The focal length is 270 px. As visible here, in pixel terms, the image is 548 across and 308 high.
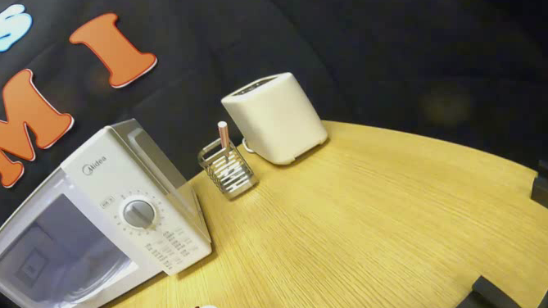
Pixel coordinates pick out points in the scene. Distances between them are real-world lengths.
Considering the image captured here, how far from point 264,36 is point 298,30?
11.1 cm

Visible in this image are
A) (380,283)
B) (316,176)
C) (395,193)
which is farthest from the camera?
(316,176)

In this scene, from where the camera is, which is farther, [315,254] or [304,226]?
[304,226]

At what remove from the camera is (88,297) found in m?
0.285

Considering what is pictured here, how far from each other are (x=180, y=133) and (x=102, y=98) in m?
0.254

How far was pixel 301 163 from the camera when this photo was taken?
0.480 m

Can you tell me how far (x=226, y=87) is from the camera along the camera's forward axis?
0.741 m

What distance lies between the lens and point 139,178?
266mm

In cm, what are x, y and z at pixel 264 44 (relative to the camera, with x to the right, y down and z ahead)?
(-0.4, -39.0, 75.6)

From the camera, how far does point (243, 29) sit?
28.53 inches

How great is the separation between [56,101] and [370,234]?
0.799 m

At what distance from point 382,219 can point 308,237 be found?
3.66 inches

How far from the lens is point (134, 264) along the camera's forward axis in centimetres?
32.5

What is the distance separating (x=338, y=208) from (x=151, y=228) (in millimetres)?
239

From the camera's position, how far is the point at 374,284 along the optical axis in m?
0.199

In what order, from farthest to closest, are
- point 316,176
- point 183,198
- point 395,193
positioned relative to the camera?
point 316,176 > point 183,198 > point 395,193

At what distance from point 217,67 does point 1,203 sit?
851 mm

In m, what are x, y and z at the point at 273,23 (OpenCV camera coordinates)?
(0.035, -0.484, 0.752)

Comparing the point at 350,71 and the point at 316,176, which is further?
the point at 350,71

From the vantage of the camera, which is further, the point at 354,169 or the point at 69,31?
the point at 69,31

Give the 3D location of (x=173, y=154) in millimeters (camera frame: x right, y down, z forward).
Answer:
(-285, -5, 708)

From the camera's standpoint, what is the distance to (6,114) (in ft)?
1.505

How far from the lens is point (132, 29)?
601mm
